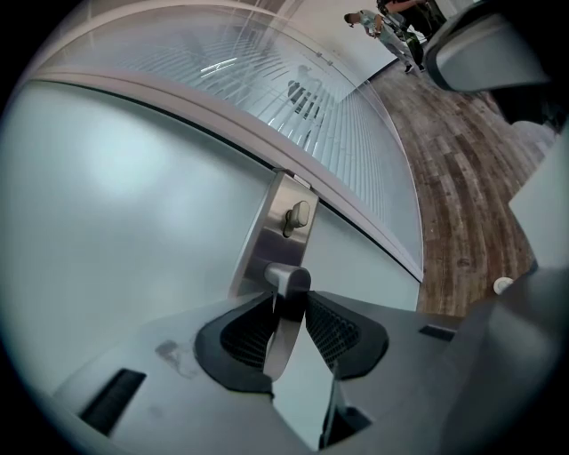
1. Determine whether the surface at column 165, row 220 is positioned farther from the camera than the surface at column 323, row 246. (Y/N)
N
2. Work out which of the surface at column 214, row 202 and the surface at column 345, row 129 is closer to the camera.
the surface at column 214, row 202
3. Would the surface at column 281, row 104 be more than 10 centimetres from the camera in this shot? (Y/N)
Y
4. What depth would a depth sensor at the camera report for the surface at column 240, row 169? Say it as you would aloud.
eighteen centimetres
